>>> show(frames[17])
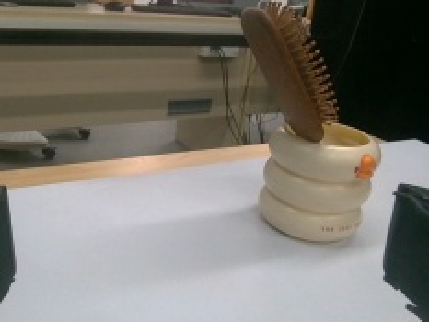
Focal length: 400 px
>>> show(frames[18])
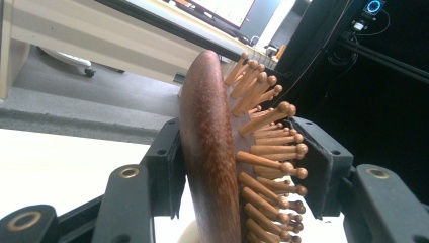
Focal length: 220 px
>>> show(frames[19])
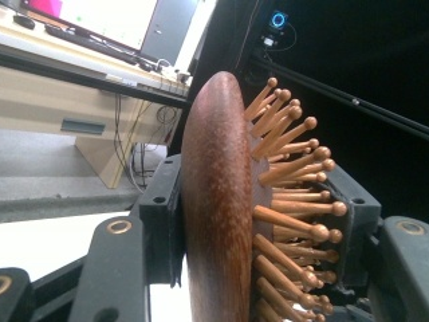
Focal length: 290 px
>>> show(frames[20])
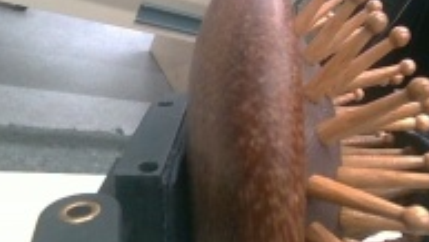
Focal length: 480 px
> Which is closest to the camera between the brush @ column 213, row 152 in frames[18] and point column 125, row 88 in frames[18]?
the brush @ column 213, row 152 in frames[18]
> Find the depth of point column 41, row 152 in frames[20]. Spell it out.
four feet
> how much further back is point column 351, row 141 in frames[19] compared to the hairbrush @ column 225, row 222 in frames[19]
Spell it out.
four feet
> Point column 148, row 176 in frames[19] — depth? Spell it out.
six feet
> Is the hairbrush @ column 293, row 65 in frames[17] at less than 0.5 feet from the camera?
no
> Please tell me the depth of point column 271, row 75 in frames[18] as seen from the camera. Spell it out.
four feet
